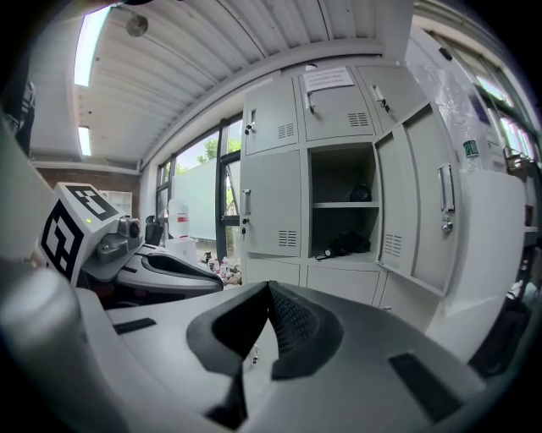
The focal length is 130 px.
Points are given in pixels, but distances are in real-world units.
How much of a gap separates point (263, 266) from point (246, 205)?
0.278m

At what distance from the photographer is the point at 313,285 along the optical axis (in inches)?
17.45

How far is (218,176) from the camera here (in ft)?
5.170

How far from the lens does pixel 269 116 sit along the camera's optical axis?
1.675 ft

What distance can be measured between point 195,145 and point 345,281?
2890mm

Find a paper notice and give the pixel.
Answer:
(329, 78)

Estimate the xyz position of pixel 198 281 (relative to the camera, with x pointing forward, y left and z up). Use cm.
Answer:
(11.1, 7.3, -6.5)

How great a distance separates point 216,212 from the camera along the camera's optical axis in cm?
157.2

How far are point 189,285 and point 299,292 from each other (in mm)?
98

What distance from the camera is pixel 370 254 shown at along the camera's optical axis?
0.431 m

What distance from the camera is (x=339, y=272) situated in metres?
0.404

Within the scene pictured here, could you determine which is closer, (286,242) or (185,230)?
(286,242)

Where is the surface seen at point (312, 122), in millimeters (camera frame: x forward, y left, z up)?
(429, -166, 379)

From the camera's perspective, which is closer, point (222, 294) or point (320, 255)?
point (222, 294)

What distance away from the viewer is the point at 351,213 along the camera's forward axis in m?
0.719

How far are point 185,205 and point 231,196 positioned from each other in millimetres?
574

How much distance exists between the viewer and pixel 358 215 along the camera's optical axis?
0.700 meters

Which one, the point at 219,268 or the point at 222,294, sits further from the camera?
the point at 219,268
